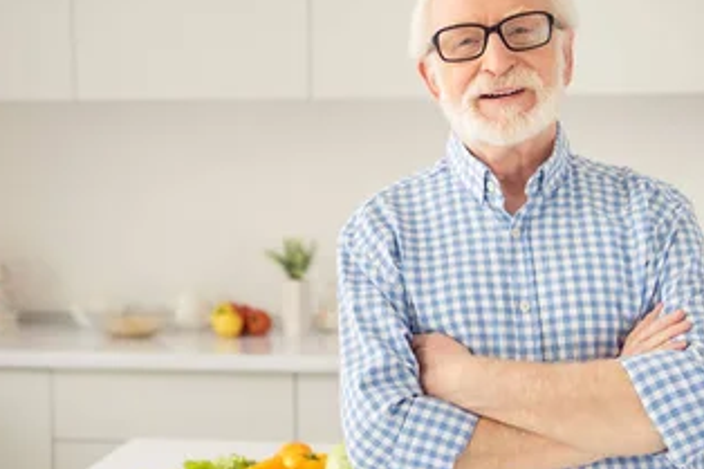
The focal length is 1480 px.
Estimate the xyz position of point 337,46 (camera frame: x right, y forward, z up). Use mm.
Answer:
(-40, 4035, 507)

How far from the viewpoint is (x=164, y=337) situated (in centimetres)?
425

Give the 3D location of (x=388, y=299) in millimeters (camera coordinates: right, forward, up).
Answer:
(44, 1780, -78)

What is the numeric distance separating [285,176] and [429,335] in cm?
274

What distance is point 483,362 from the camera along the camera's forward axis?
5.61 feet

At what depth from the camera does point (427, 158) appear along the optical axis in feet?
14.5

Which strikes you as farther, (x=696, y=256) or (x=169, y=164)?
(x=169, y=164)

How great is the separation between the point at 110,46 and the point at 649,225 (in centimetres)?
260

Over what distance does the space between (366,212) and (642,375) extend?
0.39 meters

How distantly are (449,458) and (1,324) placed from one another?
2898 millimetres

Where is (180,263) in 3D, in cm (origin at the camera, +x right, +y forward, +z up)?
(-52, 451, -9)

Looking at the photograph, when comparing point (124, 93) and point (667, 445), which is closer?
point (667, 445)

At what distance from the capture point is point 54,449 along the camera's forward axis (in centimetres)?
391

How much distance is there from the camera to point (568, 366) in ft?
5.57

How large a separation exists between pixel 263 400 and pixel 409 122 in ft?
3.35

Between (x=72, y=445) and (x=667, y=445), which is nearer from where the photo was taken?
(x=667, y=445)

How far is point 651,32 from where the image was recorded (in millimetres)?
3918

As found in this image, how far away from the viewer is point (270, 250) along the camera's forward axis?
4426 mm

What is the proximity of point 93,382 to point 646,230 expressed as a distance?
2.41m

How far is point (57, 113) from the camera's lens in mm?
4548

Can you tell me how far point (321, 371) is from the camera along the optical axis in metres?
3.84
